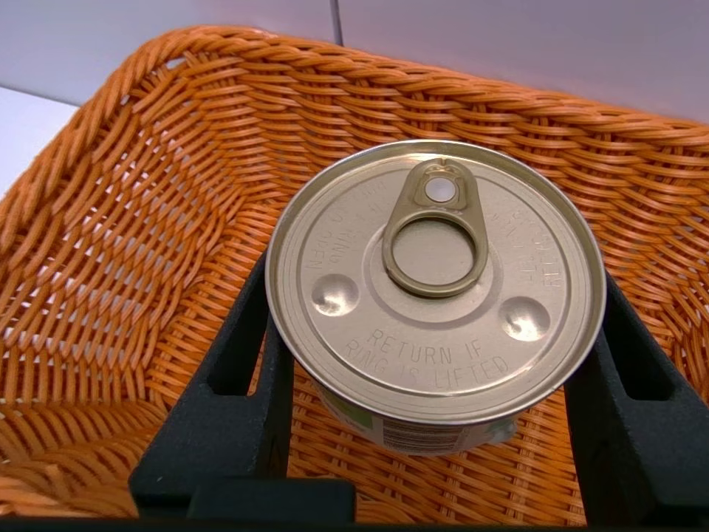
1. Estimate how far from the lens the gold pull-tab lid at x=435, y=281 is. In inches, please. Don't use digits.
Four inches
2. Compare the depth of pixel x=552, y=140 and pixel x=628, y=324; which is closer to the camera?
Pixel x=628, y=324
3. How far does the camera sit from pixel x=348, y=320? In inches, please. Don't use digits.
Four inches
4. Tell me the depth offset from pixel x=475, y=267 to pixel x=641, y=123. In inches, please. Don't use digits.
Three inches
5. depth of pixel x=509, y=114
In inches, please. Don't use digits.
Seven inches
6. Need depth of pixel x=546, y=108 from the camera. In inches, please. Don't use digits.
Seven inches
